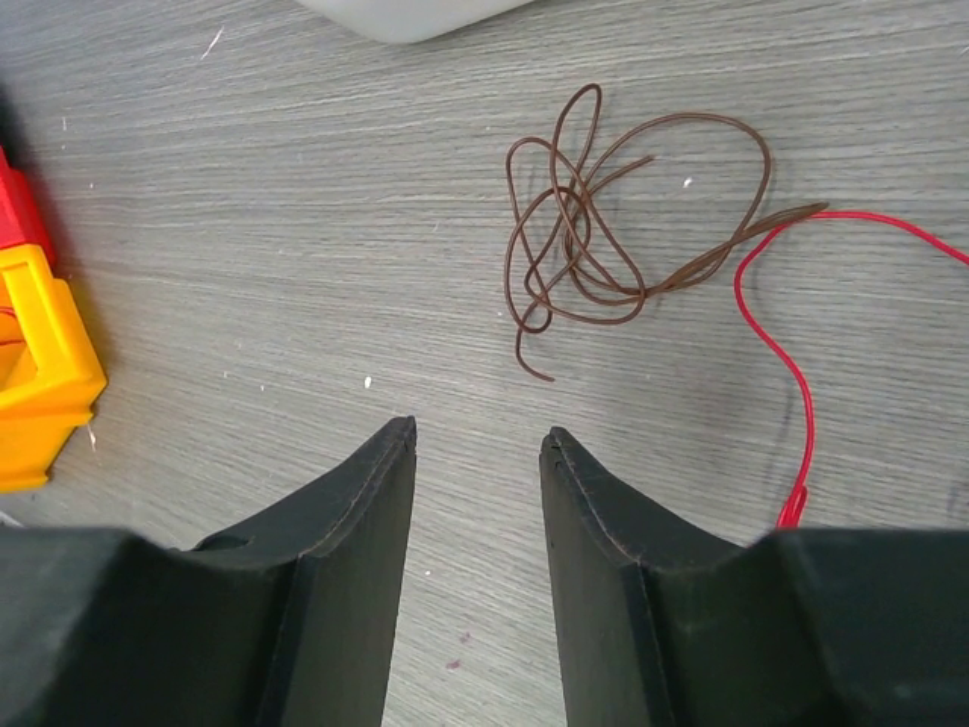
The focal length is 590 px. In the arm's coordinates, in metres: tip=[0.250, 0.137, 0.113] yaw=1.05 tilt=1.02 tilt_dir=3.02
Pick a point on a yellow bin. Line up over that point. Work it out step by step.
Yellow bin: at (52, 377)
Going straight down, the gripper lands at: (611, 415)
Gap right in the image: about -0.359 m
Gap up in the image: about 0.013 m
Image right, in the arm's axes = (cos(yaw), sin(yaw)) = (cos(1.05), sin(1.05)) = (0.498, 0.867)
Image up, in the arm's axes = (-sin(yaw), cos(yaw)) = (-0.867, 0.498)
Move = gap right * image right + gap up * image up = -0.359 * (0.498, 0.867) + 0.013 * (-0.867, 0.498) = (-0.190, -0.305) m
Goal = tip + move = (0.250, 0.137) + (-0.190, -0.305) = (0.060, -0.168) m
Length of the move = sqrt((-0.190)^2 + (-0.305)^2) = 0.359 m
Lined up before the move (within 0.02 m)? 0.359 >= 0.02, so no
